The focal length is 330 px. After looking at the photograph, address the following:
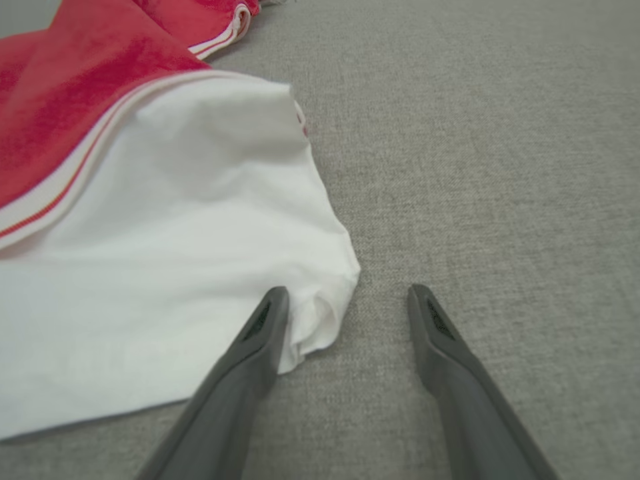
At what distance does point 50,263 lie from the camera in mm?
110

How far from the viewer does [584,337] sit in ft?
0.27

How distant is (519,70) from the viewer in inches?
6.54

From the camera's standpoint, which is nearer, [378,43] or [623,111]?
[623,111]

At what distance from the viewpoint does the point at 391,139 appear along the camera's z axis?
0.14 meters

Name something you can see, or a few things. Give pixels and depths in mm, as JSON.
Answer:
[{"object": "white sleeve", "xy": [149, 233], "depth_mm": 117}]

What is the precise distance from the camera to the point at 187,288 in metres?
0.10

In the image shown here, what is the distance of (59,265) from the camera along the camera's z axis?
0.11 meters

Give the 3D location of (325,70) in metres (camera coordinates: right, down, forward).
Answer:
(0.003, -0.090, 0.183)

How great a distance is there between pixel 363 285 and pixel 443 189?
4.9 centimetres

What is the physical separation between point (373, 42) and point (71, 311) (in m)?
0.20

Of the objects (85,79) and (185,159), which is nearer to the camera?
(185,159)

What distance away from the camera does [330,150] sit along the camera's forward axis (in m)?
0.14

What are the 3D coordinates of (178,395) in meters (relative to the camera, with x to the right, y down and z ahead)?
(-0.038, 0.042, 0.087)

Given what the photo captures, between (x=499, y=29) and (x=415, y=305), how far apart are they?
20.7 centimetres

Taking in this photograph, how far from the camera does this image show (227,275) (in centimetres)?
10.2

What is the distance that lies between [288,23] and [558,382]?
0.871 feet

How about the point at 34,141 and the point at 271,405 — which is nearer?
the point at 271,405
